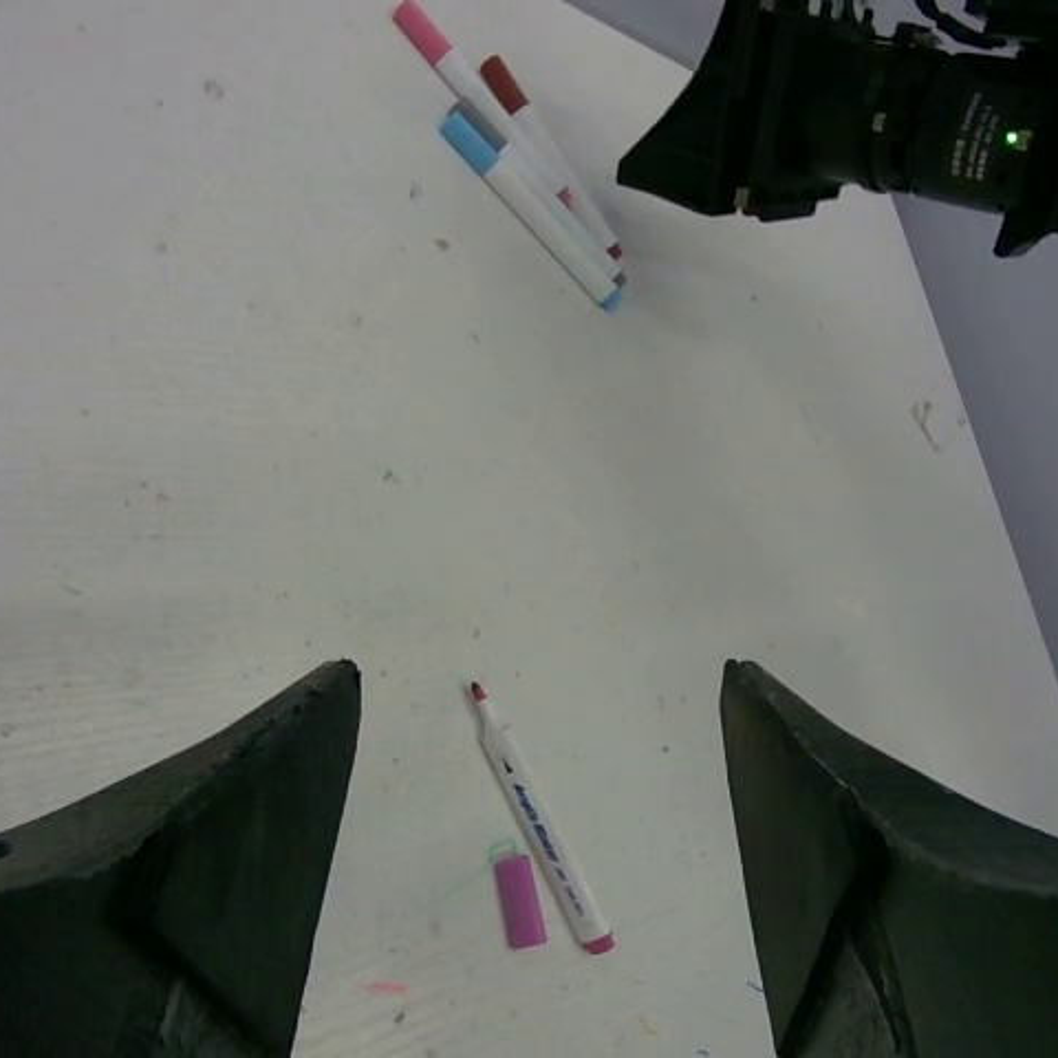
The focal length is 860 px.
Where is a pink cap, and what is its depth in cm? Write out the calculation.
Position in the image: (525, 926)
Opposite edges: (510, 855), (528, 946)
Size in the image = √((528 − 510)² + (946 − 855)²) = 93 px
Actual size ≈ 3.1 cm
Depth = focal length × actual size ÷ size in the image = 860 × 3.1 ÷ 93 = 28.7 cm
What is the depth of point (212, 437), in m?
0.290
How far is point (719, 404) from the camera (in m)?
0.499
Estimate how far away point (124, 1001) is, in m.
0.070
